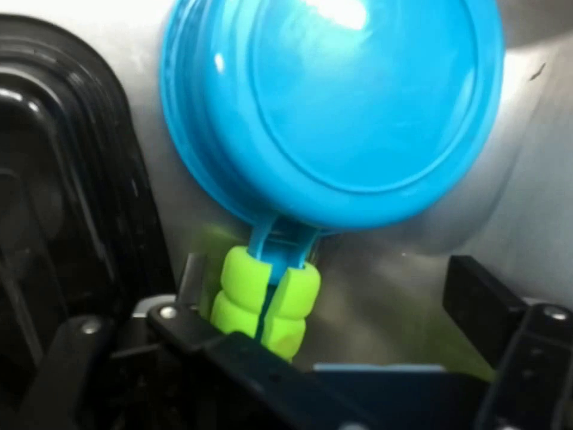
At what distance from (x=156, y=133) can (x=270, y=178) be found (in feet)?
0.185

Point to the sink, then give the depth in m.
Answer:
(564,160), 0.161 m

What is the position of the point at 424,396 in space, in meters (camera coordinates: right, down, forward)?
(0.027, 0.036, 0.090)

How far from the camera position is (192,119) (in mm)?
140

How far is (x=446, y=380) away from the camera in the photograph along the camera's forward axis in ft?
0.313

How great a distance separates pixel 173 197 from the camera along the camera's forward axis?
16.6 cm

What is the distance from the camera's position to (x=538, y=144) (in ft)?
0.561

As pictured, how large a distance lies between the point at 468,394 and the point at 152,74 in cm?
13.6

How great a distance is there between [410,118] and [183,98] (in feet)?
0.238

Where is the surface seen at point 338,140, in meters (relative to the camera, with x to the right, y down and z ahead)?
(0.015, -0.022, 0.132)

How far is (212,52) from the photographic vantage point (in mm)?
118

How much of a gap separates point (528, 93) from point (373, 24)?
0.272ft

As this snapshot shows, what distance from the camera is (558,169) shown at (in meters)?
0.162

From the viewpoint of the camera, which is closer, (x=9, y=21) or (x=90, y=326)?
(x=90, y=326)

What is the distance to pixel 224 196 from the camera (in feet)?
0.509

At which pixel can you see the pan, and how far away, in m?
(345, 114), 0.132 m

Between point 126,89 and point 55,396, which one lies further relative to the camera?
point 126,89

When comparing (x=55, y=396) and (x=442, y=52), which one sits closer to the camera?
(x=55, y=396)

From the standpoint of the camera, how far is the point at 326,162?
5.20 inches
